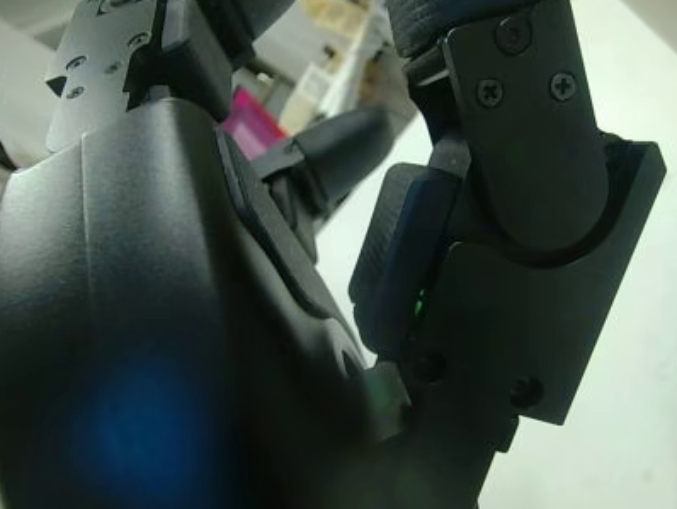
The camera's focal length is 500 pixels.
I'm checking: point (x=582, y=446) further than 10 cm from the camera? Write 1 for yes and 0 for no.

1

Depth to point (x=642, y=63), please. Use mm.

~272 mm

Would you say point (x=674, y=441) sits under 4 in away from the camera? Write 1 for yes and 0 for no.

0

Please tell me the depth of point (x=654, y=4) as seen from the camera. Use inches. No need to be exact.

~5 in

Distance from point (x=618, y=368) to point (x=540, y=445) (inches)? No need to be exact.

~2 in

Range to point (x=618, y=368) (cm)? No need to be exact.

~20 cm

